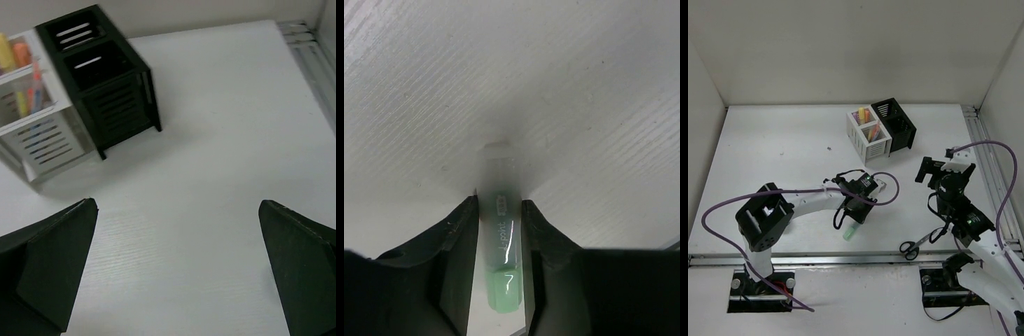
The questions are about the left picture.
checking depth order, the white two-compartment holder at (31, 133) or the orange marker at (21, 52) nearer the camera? The white two-compartment holder.
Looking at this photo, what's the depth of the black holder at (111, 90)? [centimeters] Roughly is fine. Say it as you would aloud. Thirty-six centimetres.
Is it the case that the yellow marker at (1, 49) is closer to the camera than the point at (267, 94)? Yep.
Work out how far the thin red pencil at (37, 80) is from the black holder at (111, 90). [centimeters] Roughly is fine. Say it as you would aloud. Ten centimetres.
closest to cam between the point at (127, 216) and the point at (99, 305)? The point at (99, 305).
